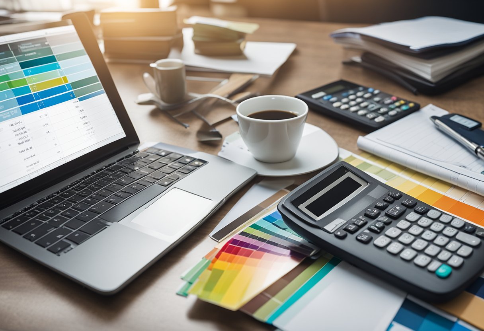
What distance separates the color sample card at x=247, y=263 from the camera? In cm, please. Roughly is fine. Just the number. 55
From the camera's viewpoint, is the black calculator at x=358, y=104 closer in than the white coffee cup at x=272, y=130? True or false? False
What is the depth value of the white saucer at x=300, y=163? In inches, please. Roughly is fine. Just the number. 27
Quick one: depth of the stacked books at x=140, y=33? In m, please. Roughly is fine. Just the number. 1.07
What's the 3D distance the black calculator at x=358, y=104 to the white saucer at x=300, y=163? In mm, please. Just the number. 181
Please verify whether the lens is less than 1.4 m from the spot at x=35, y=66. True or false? True
